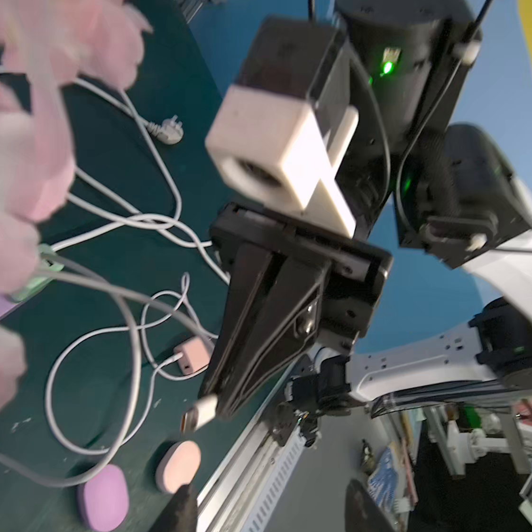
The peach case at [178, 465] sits 38.6cm from the camera.
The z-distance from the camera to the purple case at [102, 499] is 32.0cm.
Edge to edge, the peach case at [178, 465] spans 4.8cm.
